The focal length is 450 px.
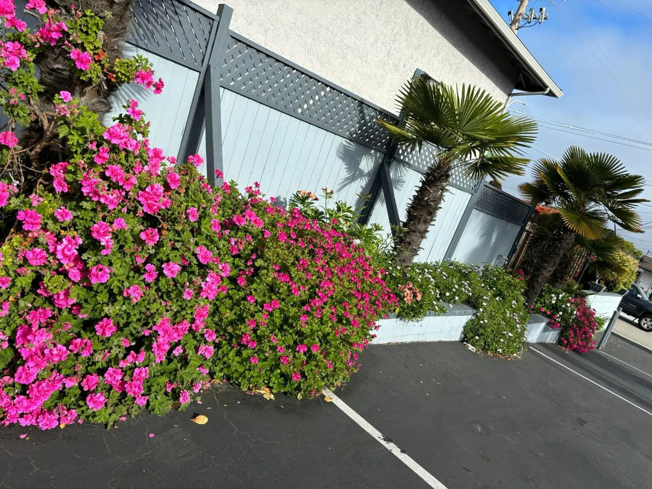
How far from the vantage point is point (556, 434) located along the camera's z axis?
4977 mm

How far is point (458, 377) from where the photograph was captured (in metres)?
5.67

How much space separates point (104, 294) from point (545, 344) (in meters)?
9.44

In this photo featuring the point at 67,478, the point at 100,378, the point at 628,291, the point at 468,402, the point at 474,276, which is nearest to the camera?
the point at 67,478

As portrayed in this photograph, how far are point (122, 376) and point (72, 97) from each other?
6.06 ft

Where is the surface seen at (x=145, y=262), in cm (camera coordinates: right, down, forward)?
(-117, 11, 291)

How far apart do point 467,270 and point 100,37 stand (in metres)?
7.53

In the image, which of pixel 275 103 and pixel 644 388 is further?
pixel 644 388

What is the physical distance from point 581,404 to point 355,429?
14.2 ft

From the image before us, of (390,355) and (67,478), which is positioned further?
(390,355)

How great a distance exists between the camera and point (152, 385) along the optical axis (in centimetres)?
299

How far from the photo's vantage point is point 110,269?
262 centimetres

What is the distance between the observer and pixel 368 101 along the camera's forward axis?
612 cm

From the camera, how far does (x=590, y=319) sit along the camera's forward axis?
1018 centimetres

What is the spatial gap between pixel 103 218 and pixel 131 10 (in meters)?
1.74

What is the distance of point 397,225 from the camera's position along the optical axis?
6602 mm

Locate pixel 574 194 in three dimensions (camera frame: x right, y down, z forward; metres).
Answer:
(5.00, -1.00, 9.03)

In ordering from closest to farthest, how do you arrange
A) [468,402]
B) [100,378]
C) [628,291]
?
[100,378] < [468,402] < [628,291]

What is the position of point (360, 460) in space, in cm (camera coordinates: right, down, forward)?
(25, 157, 327)

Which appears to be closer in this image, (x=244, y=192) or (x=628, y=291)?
(x=244, y=192)

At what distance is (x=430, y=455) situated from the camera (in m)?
3.66

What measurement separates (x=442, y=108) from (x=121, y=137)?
4.34 m

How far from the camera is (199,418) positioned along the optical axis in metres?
3.12
